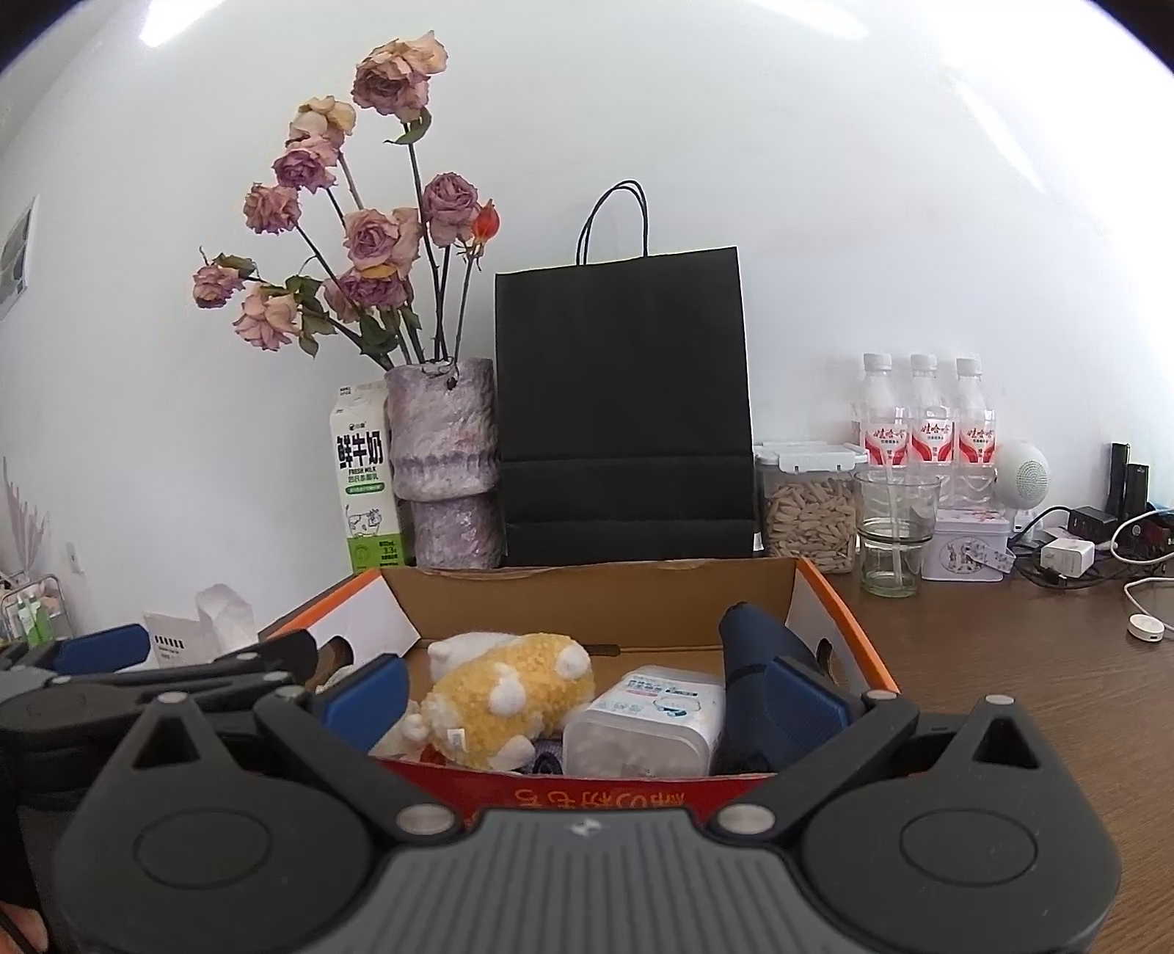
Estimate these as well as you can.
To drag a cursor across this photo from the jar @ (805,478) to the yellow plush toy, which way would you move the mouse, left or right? left
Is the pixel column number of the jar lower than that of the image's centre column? no
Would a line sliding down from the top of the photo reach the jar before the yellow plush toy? yes
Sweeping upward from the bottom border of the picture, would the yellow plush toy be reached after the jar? no
